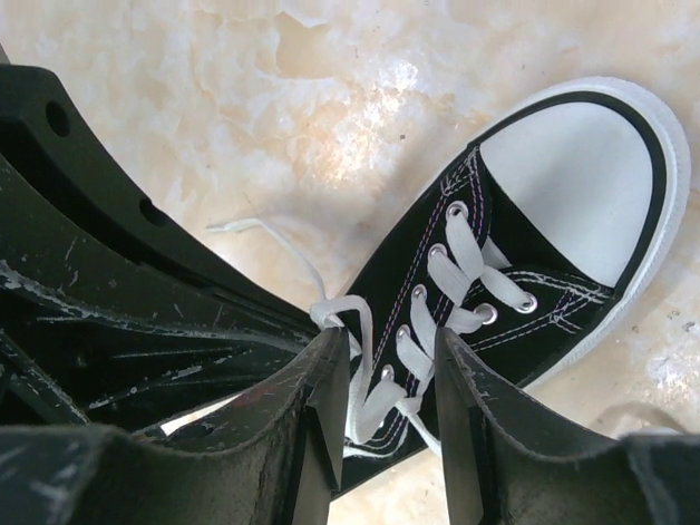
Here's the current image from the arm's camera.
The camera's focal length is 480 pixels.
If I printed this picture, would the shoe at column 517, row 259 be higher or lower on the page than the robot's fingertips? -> The shoe at column 517, row 259 is higher in the picture.
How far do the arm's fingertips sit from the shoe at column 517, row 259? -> I estimate 5.7 cm.
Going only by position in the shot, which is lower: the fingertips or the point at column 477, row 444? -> The point at column 477, row 444 is lower in the shot.
